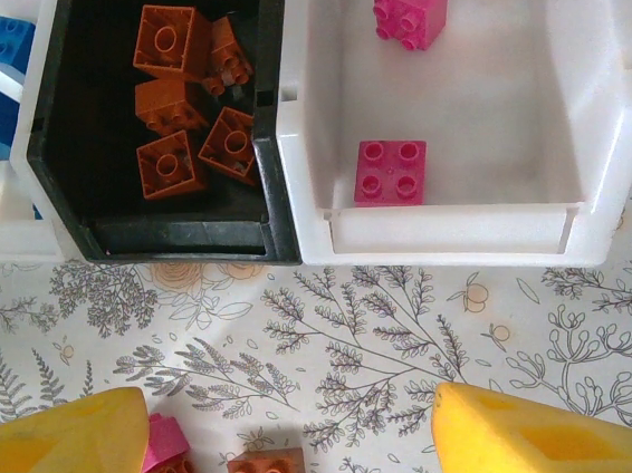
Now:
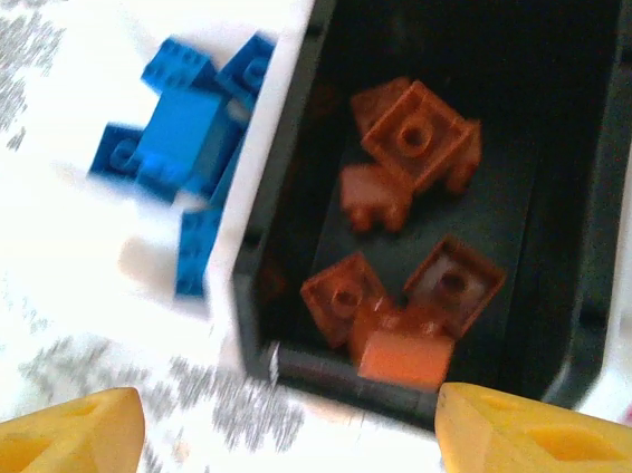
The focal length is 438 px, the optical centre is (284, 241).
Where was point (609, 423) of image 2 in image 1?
on the gripper
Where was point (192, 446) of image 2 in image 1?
[75, 346]
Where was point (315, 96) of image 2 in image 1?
[80, 15]
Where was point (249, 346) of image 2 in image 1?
[71, 224]
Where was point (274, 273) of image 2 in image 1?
[73, 157]
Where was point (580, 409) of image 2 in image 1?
[283, 179]
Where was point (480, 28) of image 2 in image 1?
out of view
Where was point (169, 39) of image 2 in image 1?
out of view
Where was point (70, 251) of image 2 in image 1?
out of view
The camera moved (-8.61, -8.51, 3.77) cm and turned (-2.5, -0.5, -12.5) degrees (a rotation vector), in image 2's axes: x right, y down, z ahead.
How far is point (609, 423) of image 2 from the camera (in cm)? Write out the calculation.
Match in image 1: it moves with the camera, so can't triangulate
Estimated depth ≈ 7.1 cm
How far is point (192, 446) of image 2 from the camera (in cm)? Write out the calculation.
Match in image 1: (75, 346)
Lens distortion: small
Without the rotation = (75, 346) rotated by (2.5, 0.5, 12.5) degrees = (66, 279)
Shift in y = 279 - 446 = -167 px
Pixels from centre = 279 - 241 = 38 px
Depth = (focal length × move down - pixels from centre × move ahead) / shift = (438 × (-8.51) - 38 × 3.77) / (-167) = (-3727.38 - 143.26) / (-167) = -3870.64 / (-167) = 23.2 cm
